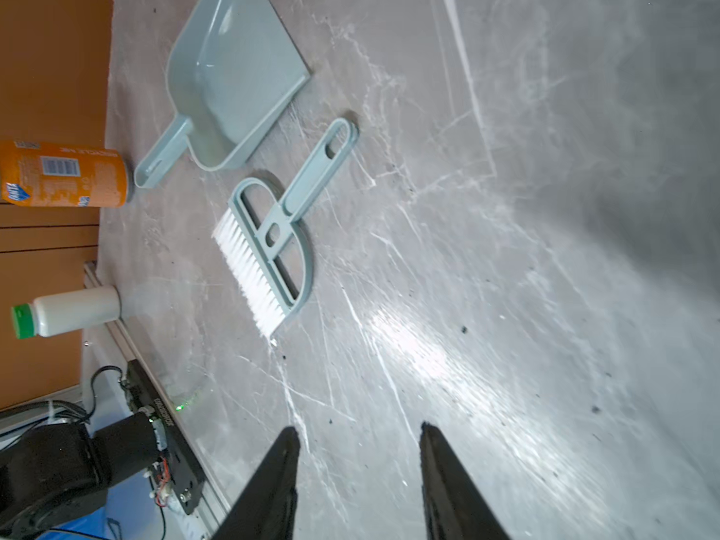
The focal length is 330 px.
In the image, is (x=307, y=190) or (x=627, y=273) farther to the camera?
(x=307, y=190)

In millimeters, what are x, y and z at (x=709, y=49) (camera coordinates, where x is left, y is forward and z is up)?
(-120, 111, 71)

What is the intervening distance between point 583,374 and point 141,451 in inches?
18.14

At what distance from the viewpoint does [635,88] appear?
123 millimetres

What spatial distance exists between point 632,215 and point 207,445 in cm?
41.9

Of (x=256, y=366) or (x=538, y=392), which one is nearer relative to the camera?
(x=538, y=392)

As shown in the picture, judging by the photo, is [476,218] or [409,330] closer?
[476,218]

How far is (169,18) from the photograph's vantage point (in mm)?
313

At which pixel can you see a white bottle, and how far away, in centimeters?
(70,310), 44.0 centimeters

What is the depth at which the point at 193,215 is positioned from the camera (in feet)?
1.076

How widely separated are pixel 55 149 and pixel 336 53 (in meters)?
0.346

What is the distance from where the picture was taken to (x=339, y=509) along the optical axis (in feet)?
0.830

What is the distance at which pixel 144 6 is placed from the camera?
338 millimetres

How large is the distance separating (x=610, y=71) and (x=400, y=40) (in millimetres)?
101

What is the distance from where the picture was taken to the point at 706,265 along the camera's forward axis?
0.119 metres

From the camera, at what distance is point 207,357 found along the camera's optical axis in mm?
345

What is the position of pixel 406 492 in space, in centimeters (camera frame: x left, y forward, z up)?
(-2.9, 21.3, -13.1)

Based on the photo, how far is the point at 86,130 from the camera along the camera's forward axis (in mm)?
451
